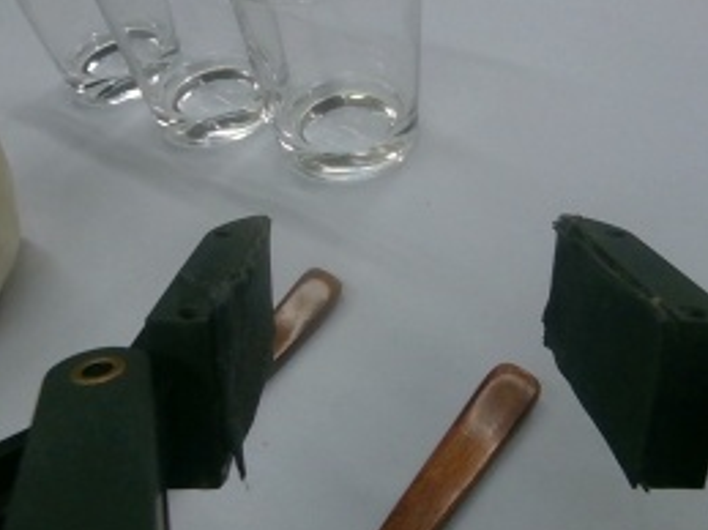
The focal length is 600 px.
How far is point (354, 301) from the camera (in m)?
0.210
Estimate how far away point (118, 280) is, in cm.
22.8
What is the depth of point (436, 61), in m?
0.313
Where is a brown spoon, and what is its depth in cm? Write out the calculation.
Location: (504, 397)
Opposite edges: (435, 448), (478, 478)
Size in pixels = sqrt((478 - 435)^2 + (478 - 448)^2) = 52 px
Real size: about 1.4 cm
Depth = focal length * real size / size in pixels = 600 * 1.4 / 52 = 16.2 cm
